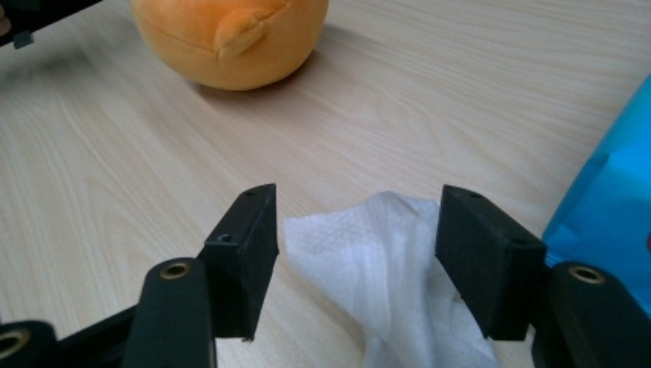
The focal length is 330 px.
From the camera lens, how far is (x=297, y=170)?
8.05 inches

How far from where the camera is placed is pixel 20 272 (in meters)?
0.19

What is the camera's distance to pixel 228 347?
147mm

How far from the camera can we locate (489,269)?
0.238 feet

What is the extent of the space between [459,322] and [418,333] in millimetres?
36

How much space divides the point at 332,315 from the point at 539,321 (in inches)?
3.80

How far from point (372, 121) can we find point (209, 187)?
11.3 cm

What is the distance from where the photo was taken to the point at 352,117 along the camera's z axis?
0.23 m

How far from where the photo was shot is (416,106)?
0.728ft

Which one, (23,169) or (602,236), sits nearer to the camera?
(602,236)

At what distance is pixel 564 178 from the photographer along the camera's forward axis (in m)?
0.17

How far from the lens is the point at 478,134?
0.20m

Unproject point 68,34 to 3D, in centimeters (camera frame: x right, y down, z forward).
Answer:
(-32.2, -18.8, 41.6)

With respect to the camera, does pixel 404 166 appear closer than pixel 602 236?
No

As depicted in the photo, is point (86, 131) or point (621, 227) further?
point (86, 131)

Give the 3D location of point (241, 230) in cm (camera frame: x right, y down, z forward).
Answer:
(-1.9, 1.1, 7.7)

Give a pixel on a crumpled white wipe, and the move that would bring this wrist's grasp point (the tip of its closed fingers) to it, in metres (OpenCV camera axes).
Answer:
[369,253], offset (0.010, 0.023, 0.031)

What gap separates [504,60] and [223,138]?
8.15 inches
